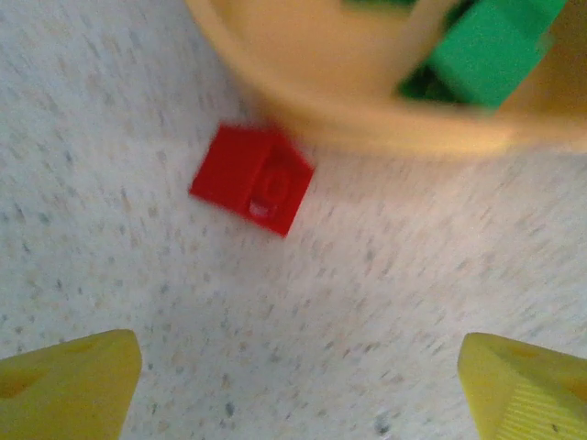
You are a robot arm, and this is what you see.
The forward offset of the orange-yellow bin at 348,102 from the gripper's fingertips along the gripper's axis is 0.9 in.
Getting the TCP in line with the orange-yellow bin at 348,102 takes 0.5 in right and 2.3 in up.
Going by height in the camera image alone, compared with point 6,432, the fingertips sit higher.
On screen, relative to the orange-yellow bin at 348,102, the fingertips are lower.
